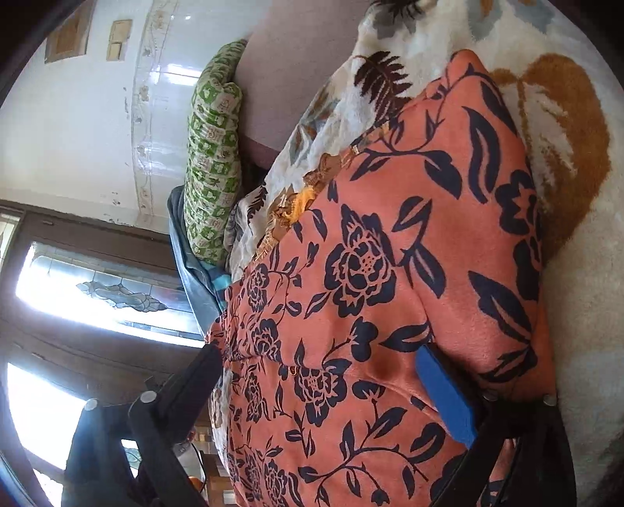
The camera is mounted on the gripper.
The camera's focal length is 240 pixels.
Between pixel (x=399, y=77) and pixel (x=403, y=399), the greater distance from the camera belongs to pixel (x=399, y=77).
Comparing how far pixel (x=472, y=404) and pixel (x=330, y=302) are from the camera, the farther is pixel (x=330, y=302).
Measured from the camera, the closer of pixel (x=483, y=196) and pixel (x=234, y=121) is pixel (x=483, y=196).
Measured point to point, pixel (x=399, y=77) and pixel (x=137, y=227) are 147 cm apart.
